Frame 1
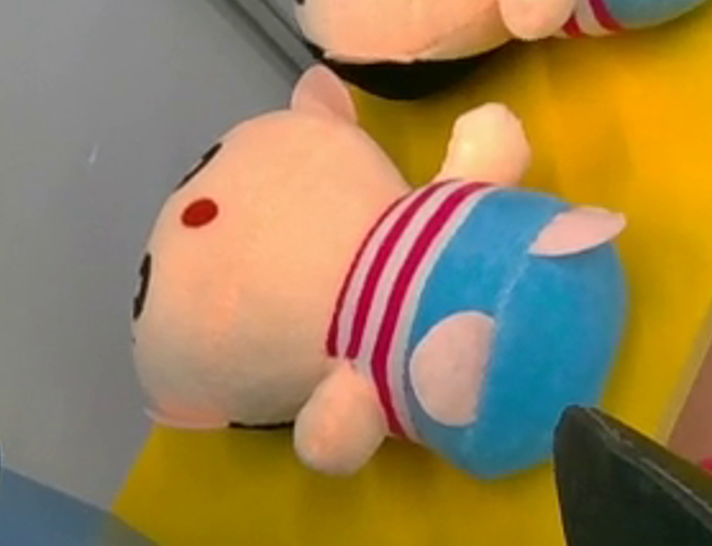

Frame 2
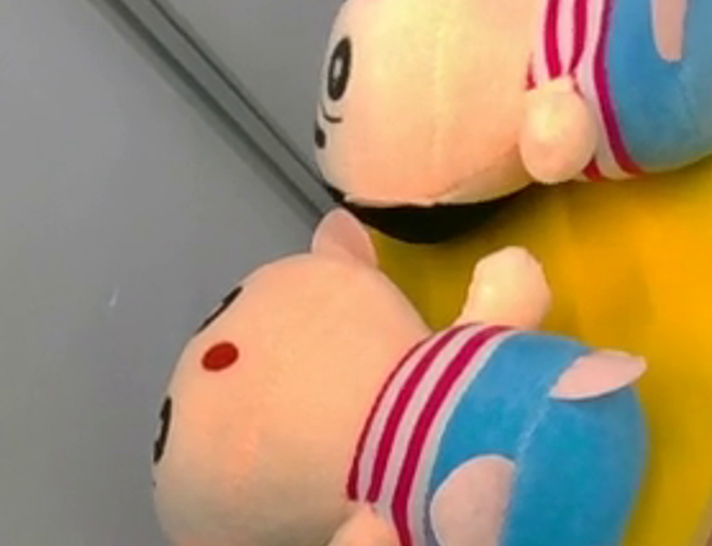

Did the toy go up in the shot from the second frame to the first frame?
yes

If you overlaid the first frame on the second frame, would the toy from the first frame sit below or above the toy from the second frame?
above

